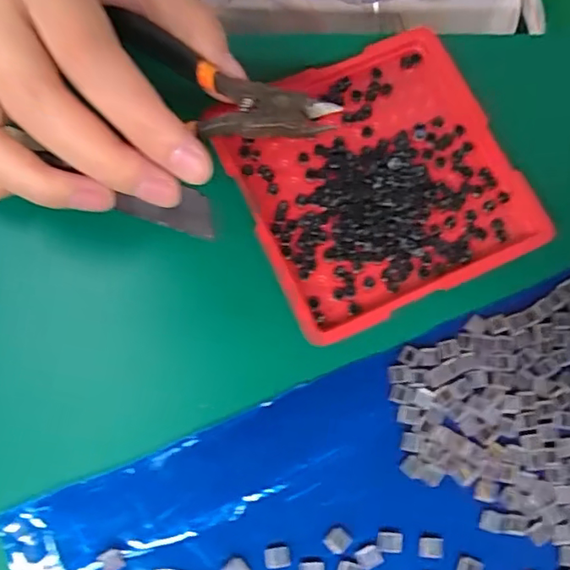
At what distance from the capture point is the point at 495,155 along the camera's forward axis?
0.706 ft

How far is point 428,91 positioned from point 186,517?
18.6 cm

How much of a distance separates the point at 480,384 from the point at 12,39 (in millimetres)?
183

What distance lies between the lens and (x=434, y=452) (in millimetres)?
186

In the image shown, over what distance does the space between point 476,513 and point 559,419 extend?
4.4cm

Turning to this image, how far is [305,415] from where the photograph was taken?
18.8cm

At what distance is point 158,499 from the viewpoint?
0.582 feet

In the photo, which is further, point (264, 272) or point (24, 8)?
point (264, 272)

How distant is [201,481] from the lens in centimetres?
18.0

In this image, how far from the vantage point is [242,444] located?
0.184m

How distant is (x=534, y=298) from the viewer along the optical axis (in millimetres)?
204

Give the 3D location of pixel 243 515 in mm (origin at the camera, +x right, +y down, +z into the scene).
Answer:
(-13, 76, 178)

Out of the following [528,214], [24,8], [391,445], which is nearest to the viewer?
[24,8]

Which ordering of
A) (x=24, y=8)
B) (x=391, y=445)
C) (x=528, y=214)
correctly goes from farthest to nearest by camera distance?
(x=528, y=214) > (x=391, y=445) > (x=24, y=8)

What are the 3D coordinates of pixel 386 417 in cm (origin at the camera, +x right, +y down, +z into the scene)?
(3.5, 4.6, 18.8)

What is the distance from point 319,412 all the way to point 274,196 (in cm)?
8.2

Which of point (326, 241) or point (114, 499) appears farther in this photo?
point (326, 241)

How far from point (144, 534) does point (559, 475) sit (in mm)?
140

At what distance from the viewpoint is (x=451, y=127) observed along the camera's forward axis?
223mm

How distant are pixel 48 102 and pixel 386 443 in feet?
0.488

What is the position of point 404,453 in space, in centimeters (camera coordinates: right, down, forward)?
(4.1, 5.7, 18.6)

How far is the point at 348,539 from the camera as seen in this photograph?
176 millimetres

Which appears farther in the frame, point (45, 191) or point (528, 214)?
point (528, 214)
